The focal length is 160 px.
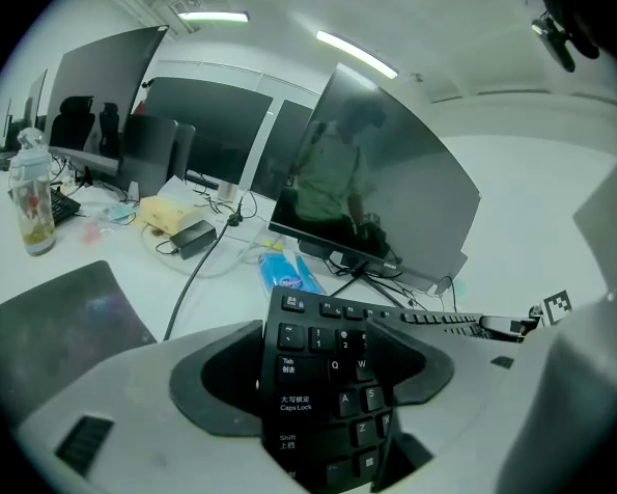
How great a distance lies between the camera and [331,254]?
1.525 ft

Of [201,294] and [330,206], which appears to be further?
[330,206]

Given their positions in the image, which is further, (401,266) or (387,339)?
(401,266)

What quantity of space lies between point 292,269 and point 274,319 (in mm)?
186

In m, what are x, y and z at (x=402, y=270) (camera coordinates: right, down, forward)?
(0.251, 0.063, 0.377)

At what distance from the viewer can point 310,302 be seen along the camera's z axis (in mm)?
111

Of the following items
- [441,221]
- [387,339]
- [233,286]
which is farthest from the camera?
[441,221]

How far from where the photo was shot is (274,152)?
48.2 cm

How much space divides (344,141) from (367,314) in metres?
0.27

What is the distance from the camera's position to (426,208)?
0.32 m

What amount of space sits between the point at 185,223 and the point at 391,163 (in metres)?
0.45

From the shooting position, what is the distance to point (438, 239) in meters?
0.37

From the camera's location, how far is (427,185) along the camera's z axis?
301 mm

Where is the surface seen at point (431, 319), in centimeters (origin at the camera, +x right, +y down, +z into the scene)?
(12.4, 7.4, 12.5)

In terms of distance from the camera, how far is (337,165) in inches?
10.09

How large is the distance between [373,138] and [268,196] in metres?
0.40

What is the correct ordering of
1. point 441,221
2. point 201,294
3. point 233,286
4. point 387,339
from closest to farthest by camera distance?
point 387,339 → point 201,294 → point 233,286 → point 441,221

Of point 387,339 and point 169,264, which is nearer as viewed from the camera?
point 387,339

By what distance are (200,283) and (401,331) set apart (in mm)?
283

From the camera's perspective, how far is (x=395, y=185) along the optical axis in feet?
0.94

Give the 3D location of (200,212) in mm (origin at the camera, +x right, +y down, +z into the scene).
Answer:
(-267, -85, 339)

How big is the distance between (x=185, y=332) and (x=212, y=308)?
0.177ft

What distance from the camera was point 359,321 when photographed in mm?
110
